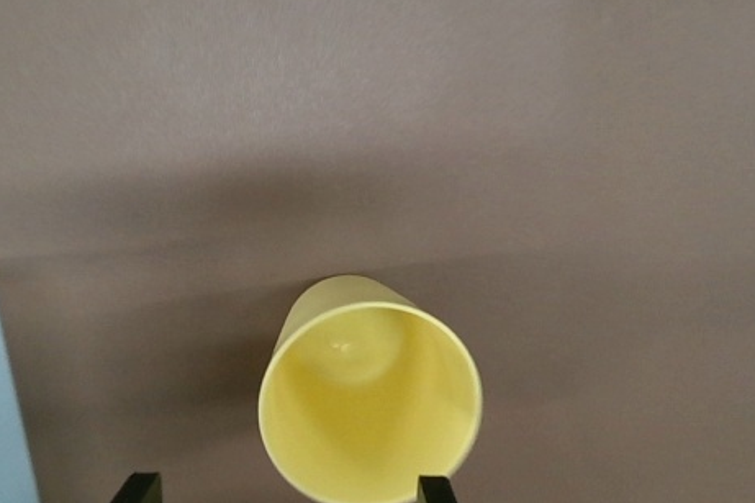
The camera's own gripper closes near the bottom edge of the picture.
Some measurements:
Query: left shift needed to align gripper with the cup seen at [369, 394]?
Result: no
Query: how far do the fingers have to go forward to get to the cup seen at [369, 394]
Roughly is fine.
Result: ~5 inches
